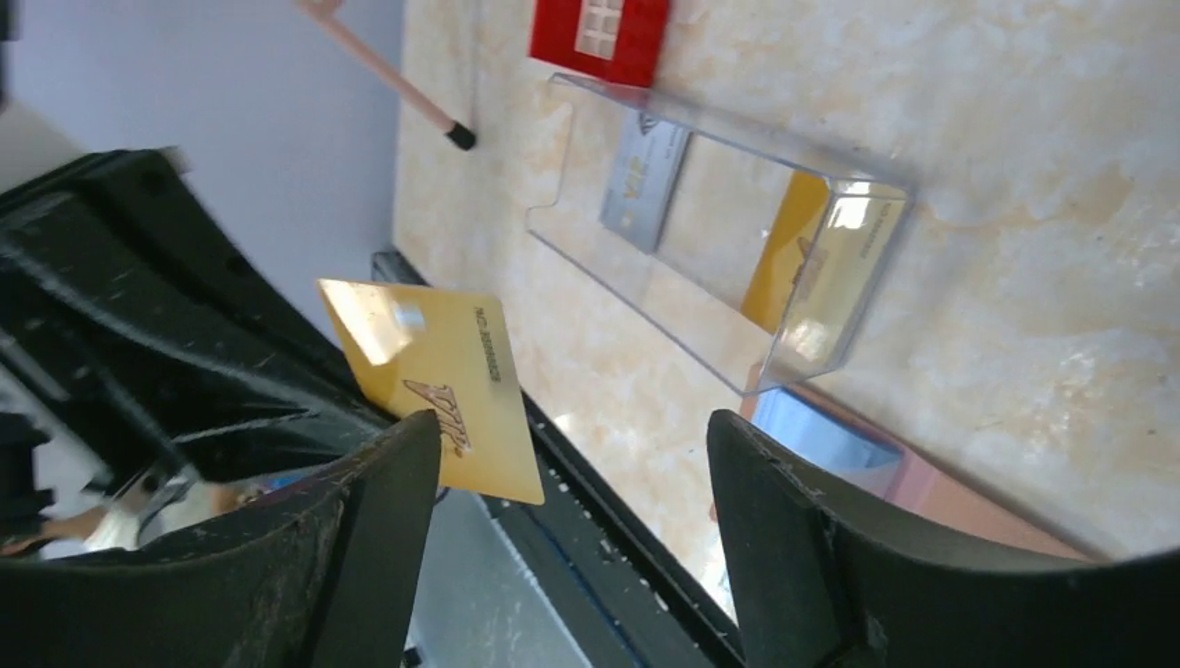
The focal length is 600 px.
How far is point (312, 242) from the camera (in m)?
0.792
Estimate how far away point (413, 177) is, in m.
0.699
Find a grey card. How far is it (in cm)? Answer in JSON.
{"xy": [642, 181], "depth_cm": 38.1}
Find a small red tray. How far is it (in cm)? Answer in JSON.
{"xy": [600, 35], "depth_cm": 37.0}
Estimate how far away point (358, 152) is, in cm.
76.5
